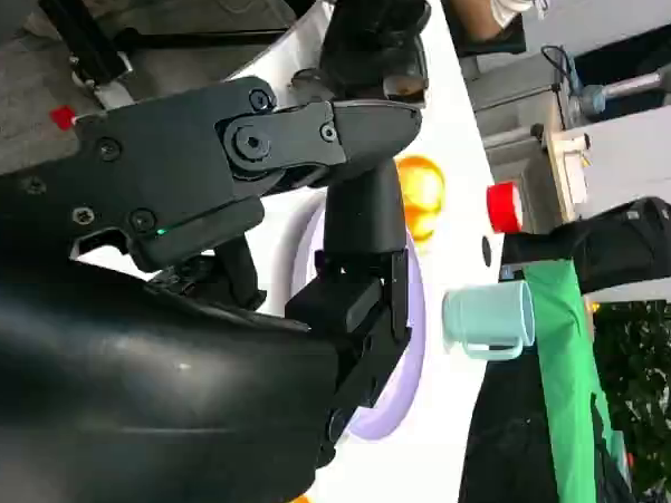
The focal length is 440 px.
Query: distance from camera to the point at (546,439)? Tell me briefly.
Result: The depth of the point at (546,439) is 80.3 centimetres.
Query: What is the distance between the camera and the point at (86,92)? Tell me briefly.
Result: The distance from the camera to the point at (86,92) is 89.7 centimetres.
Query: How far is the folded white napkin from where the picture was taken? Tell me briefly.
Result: I can't spot any folded white napkin.
